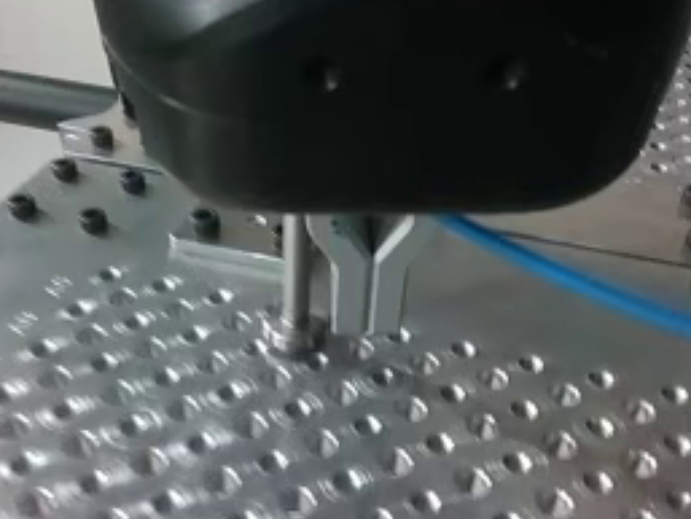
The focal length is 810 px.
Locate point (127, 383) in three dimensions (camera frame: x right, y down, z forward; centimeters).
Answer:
(-6.3, 3.6, 23.2)

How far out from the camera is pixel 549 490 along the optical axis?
20.9 cm

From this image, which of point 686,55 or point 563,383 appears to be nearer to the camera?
point 563,383

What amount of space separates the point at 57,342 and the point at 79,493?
0.060m

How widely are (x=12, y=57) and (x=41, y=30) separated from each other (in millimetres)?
113

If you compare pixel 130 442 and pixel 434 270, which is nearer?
pixel 130 442

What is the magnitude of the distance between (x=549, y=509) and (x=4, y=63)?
71.79 inches

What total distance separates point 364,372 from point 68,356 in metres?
0.088

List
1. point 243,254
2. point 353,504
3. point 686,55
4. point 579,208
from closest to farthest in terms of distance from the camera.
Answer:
point 353,504 → point 243,254 → point 579,208 → point 686,55

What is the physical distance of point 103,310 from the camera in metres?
0.258

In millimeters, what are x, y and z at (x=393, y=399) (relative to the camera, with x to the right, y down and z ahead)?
(14, 40, 232)

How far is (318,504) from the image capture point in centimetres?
20.1

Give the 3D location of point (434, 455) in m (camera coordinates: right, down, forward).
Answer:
(0.023, 0.052, 0.216)

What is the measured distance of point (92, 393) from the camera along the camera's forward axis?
22.7 centimetres

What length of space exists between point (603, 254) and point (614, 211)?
0.103 feet

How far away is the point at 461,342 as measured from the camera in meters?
0.254

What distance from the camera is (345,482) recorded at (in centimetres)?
20.8

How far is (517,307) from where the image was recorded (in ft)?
0.881

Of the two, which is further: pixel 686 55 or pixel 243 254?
pixel 686 55

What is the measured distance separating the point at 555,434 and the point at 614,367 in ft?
0.119

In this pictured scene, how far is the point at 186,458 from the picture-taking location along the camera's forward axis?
21.1 cm

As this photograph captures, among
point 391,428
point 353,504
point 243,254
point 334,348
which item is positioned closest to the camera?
point 353,504

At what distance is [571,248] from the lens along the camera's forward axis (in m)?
0.298
